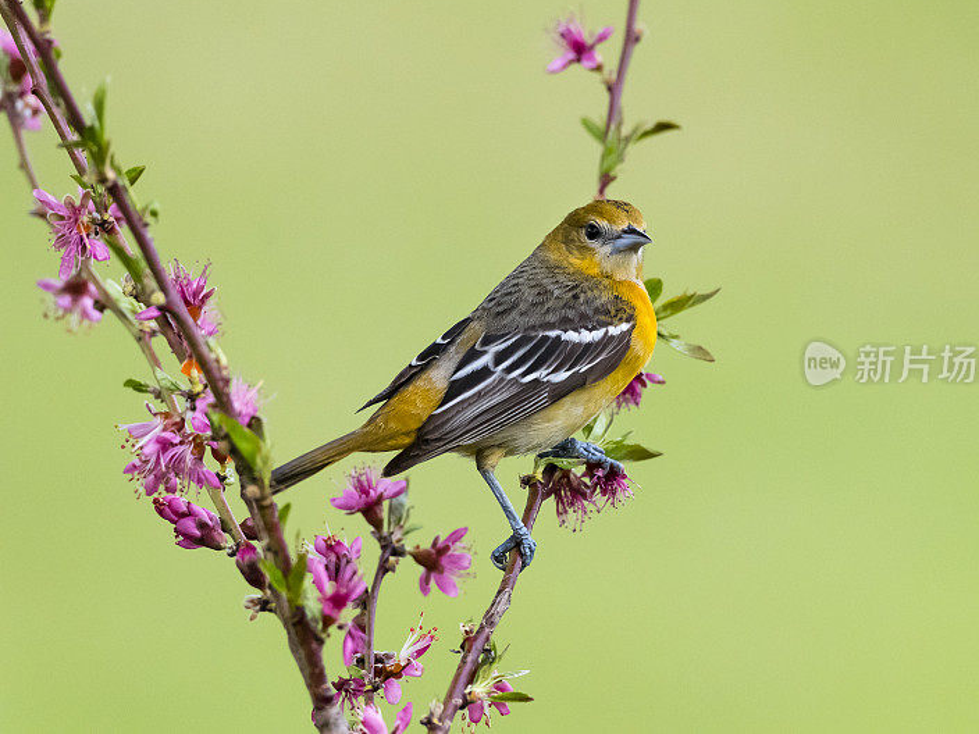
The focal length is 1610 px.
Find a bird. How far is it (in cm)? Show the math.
Pixel: (519, 363)
Edges: (274, 491), (650, 241)
Apparent span = sqrt((650 - 274)^2 + (491 - 241)^2) = 452 px
True span ≈ 17.5 cm
Depth = focal length * true span / apparent span = 1610 * 17.5 / 452 = 62.3 cm
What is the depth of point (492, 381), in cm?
60.7
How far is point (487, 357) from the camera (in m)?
0.61
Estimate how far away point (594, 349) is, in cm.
63.0
